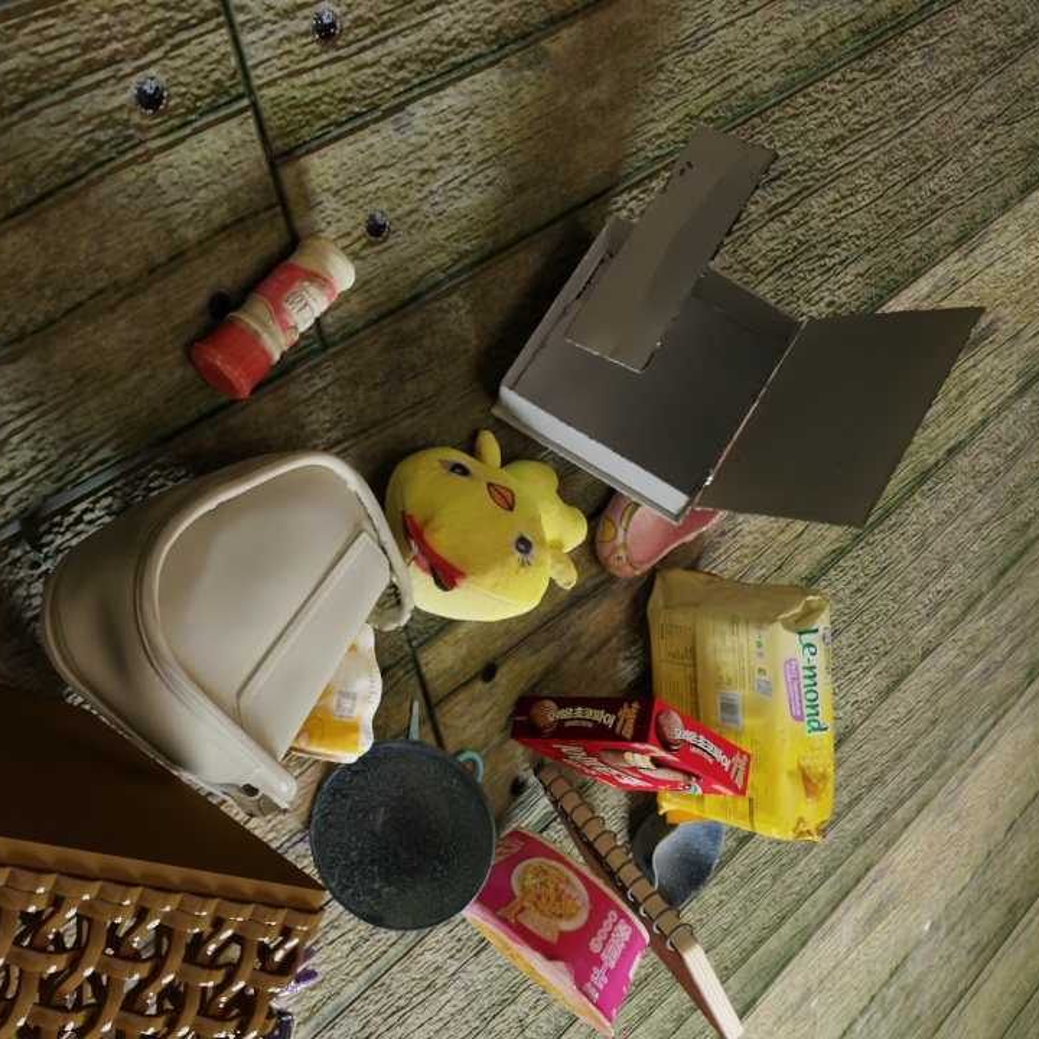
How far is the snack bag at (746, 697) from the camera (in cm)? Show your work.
Opposite edges: (741, 581), (741, 828)
Actual size ≈ 21.3 cm
Size in pixels = 828 − 581 = 247 px
Focal length ≈ 1320 px
Distance from the camera = focal length × actual size ÷ size in pixels = 1320 × 21.3 ÷ 247 = 113.8 cm
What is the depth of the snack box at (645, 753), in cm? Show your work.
Opposite edges: (512, 738), (747, 751)
Actual size ≈ 19.3 cm
Size in pixels = √((747 − 512)² + (751 − 738)²) = 235 px
Distance from the camera = focal length × actual size ÷ size in pixels = 1320 × 19.3 ÷ 235 = 108.4 cm
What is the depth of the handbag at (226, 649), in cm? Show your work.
Opposite edges: (336, 455), (147, 752)
Actual size ≈ 20.5 cm
Size in pixels = √((336 − 147)² + (752 − 455)²) = 352 px
Distance from the camera = focal length × actual size ÷ size in pixels = 1320 × 20.5 ÷ 352 = 76.9 cm
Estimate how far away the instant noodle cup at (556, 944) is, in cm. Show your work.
Opposite edges: (490, 870), (631, 982)
Actual size ≈ 14.2 cm
Size in pixels = √((631 − 490)² + (982 − 870)²) = 180 px
Distance from the camera = focal length × actual size ÷ size in pixels = 1320 × 14.2 ÷ 180 = 104.1 cm
